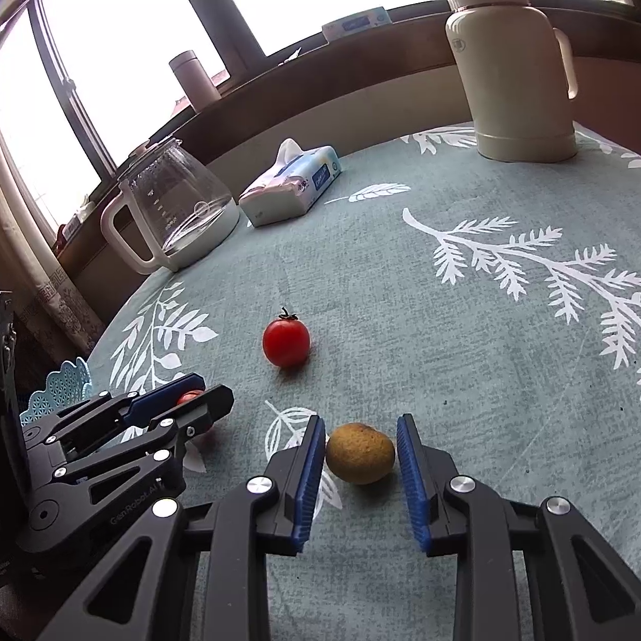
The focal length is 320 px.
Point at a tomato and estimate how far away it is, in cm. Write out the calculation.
Pixel: (286, 336)
Edge pixels: (267, 325), (306, 358)
Span in the image = sqrt((306 - 267)^2 + (358 - 325)^2) = 51 px
Real span: about 3.0 cm
Distance = focal length * real span / span in the image = 320 * 3.0 / 51 = 18.8 cm
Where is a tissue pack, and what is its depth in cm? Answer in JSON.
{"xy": [284, 193], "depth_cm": 33.5}
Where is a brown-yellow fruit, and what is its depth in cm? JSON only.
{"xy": [359, 453], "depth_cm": 11.2}
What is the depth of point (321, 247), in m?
0.268
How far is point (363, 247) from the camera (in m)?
0.245
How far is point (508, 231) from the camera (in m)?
0.198
